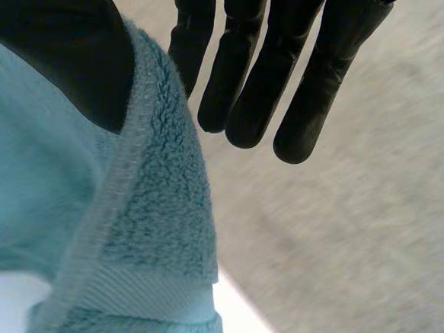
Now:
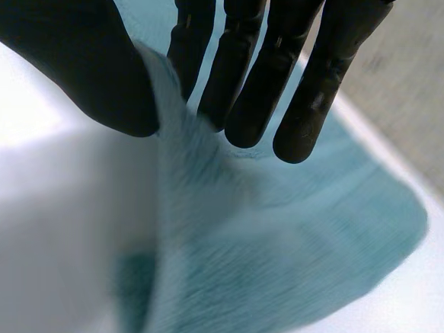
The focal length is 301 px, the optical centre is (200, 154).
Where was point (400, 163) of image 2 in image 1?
[223, 280]
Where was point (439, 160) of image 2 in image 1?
[247, 277]
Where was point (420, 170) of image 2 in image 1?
[238, 284]
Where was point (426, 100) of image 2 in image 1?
[234, 235]
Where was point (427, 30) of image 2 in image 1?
[229, 189]
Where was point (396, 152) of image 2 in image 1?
[222, 270]
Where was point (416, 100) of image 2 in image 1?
[229, 234]
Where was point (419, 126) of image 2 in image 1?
[233, 252]
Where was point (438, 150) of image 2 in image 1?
[245, 270]
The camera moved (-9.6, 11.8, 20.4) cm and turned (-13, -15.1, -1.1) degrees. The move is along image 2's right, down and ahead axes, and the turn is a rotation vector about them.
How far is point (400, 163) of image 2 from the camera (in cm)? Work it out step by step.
Same point in image 1: (223, 280)
Lens distortion: small
Without the rotation = (223, 280) rotated by (13, 15.1, 1.1) degrees = (300, 211)
Parallax in x = 300 - 400 = -100 px
Pixels from centre = 300 - 200 = 100 px
Depth = (focal length * move right - pixels from centre * move ahead) / parallax = (301 * (-9.6) - 100 * 20.4) / (-100) = (-2889.6 - 2040) / (-100) = -4929.6 / (-100) = 49.3 cm
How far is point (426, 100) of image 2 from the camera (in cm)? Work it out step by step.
Same point in image 1: (234, 235)
Lens distortion: small
Without the rotation = (234, 235) rotated by (13, 15.1, 1.1) degrees = (315, 169)
Parallax in x = 315 - 426 = -111 px
Pixels from centre = 315 - 200 = 115 px
Depth = (focal length * move right - pixels from centre * move ahead) / parallax = (301 * (-9.6) - 115 * 20.4) / (-111) = (-2889.6 - 2346) / (-111) = -5235.6 / (-111) = 47.2 cm
